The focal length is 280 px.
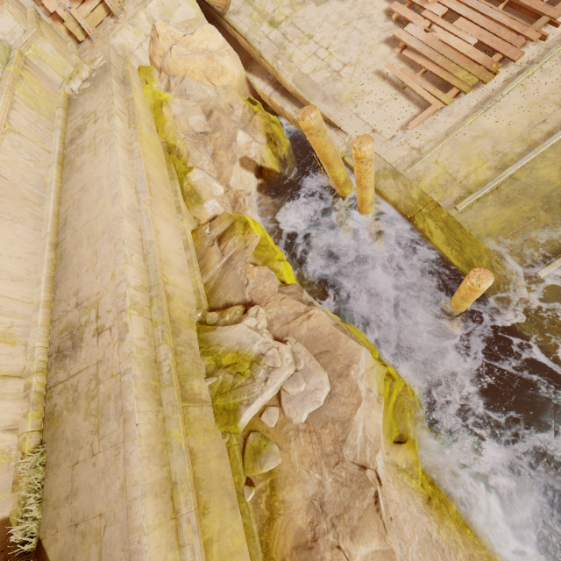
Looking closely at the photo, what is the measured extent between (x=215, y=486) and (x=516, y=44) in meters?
9.43

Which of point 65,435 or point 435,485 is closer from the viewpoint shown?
point 65,435

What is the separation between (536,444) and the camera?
449cm

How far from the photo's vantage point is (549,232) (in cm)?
461

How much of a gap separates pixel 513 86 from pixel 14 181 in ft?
32.1

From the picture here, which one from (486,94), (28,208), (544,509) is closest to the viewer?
(544,509)

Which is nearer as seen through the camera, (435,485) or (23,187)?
(435,485)

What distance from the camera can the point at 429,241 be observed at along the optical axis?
5375mm

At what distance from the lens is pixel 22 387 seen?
3.83 meters

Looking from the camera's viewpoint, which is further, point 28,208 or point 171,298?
point 28,208

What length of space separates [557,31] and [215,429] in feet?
31.8

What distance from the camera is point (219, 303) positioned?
5215 mm

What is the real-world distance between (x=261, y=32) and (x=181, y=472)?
10.6 metres

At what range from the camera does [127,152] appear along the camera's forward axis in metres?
5.97

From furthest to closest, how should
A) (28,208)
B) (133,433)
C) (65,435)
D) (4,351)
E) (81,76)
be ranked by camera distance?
(81,76)
(28,208)
(4,351)
(65,435)
(133,433)

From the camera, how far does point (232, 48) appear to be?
8555 mm

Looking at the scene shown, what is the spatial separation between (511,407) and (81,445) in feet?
21.1

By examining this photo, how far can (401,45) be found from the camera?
6559 mm

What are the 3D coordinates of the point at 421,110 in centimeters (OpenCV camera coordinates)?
(309, -374, 616)

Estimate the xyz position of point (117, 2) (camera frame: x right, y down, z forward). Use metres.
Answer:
(-5.28, -8.99, 9.06)

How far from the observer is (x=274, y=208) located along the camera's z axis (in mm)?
7348

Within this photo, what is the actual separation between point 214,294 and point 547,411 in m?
5.96

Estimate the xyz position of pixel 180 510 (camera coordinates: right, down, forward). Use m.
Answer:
(-1.07, 2.45, 2.98)
